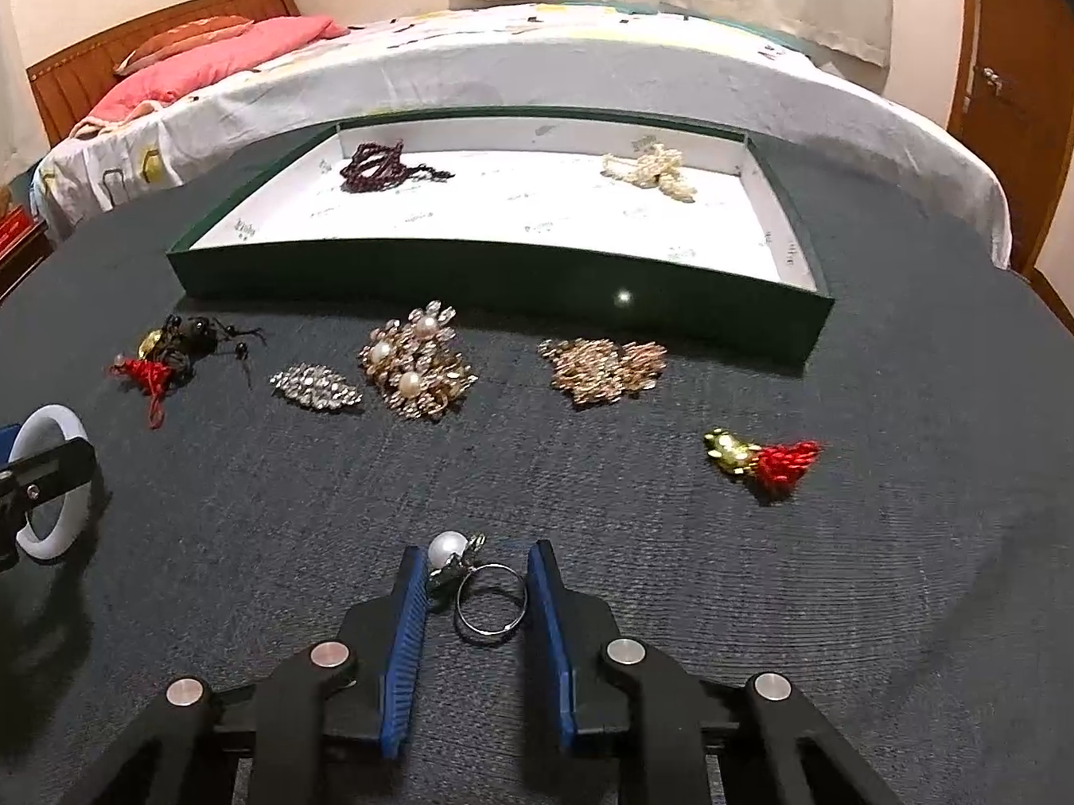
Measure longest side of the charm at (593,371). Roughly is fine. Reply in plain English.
At its longest, the charm at (593,371) measures roughly 4 cm.
